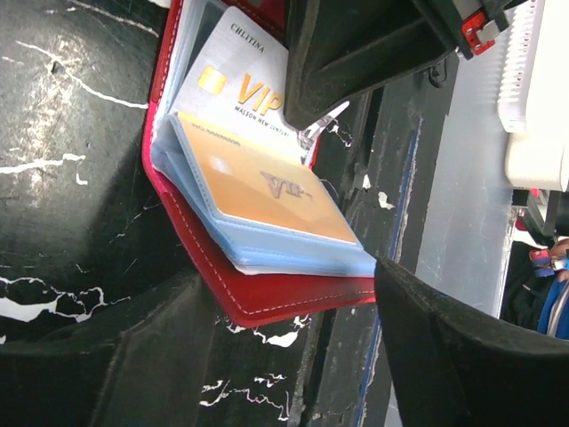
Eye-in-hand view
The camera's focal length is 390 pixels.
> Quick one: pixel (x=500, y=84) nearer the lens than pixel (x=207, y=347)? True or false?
false
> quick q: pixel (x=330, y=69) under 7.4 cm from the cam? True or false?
false
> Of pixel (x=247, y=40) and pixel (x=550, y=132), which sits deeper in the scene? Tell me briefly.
Of pixel (x=247, y=40) and pixel (x=550, y=132), the one sitting further away is pixel (x=550, y=132).
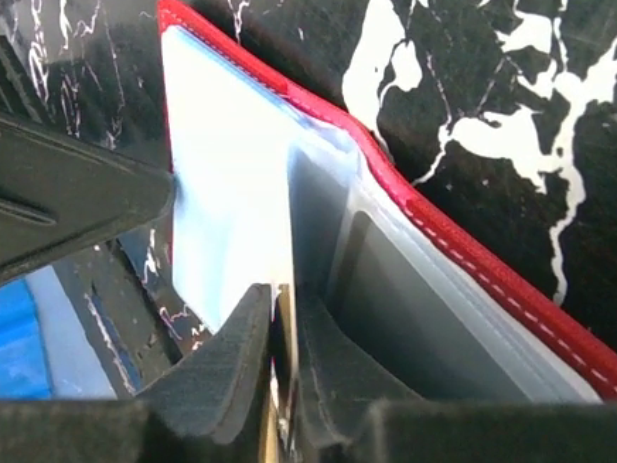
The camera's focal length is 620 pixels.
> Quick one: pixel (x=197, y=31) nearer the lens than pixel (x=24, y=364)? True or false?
true
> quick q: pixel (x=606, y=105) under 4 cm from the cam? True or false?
false
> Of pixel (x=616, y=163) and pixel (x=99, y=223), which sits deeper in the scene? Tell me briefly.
Of pixel (x=616, y=163) and pixel (x=99, y=223), the one sitting further away is pixel (x=99, y=223).
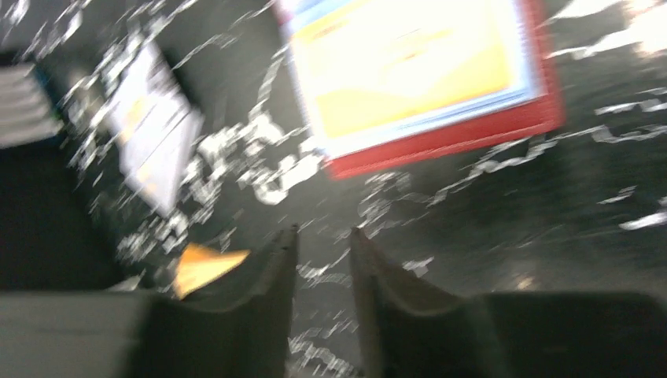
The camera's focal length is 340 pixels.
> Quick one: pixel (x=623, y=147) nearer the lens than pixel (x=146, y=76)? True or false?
true
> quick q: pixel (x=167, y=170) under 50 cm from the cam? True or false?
true
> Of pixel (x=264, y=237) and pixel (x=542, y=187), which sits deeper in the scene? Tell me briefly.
Of pixel (x=264, y=237) and pixel (x=542, y=187), the one sitting further away is pixel (x=264, y=237).
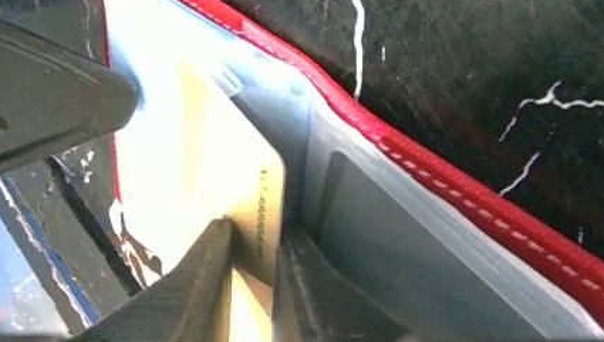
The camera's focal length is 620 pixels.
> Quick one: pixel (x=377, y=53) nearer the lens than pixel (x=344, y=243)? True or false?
true
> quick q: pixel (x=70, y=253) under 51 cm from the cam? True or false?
true
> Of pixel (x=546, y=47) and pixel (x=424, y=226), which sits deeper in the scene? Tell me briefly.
Of pixel (x=546, y=47) and pixel (x=424, y=226), the one sitting further away is pixel (x=424, y=226).
